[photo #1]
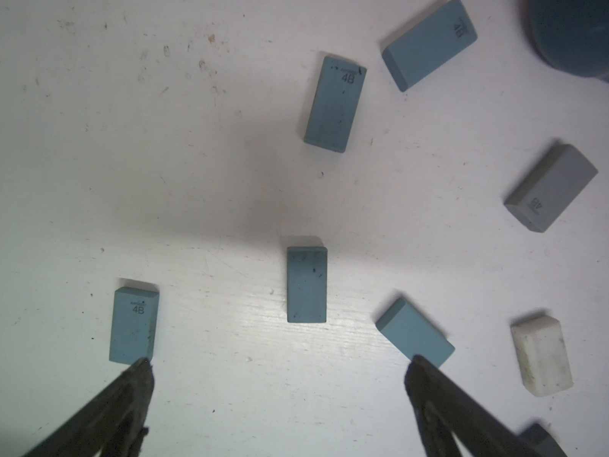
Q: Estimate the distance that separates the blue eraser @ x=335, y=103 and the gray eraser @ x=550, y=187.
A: Measured in 3D, the distance from the blue eraser @ x=335, y=103 to the gray eraser @ x=550, y=187 is 13.4 cm.
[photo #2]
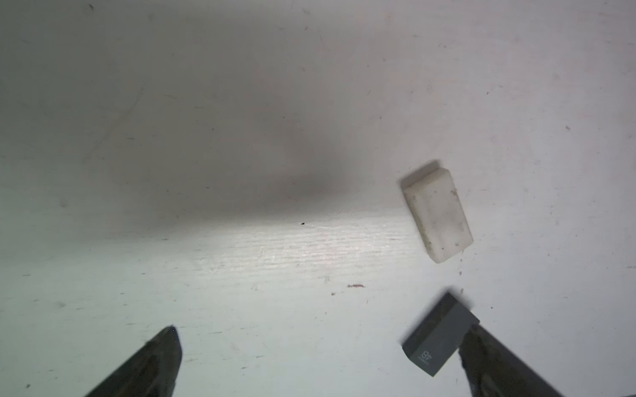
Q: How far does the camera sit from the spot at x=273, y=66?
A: The camera sees the spot at x=273, y=66 at a depth of 12.6 cm.
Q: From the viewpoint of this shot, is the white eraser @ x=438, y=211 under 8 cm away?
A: Nope.
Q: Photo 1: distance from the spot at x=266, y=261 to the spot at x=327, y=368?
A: Measured point to point, the spot at x=266, y=261 and the spot at x=327, y=368 are 8.1 cm apart.
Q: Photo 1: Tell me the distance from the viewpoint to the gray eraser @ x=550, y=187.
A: The image puts the gray eraser @ x=550, y=187 at a depth of 16.3 cm.
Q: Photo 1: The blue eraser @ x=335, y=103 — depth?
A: From the lens, the blue eraser @ x=335, y=103 is about 14.6 cm away.
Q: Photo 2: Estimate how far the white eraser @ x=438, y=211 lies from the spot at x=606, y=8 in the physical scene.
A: distance from the spot at x=606, y=8 to the white eraser @ x=438, y=211 is roughly 13.8 cm
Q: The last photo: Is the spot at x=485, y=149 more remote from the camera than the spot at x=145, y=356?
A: Yep.
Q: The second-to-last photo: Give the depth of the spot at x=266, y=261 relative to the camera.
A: The distance between the lens and the spot at x=266, y=261 is 16.3 cm.
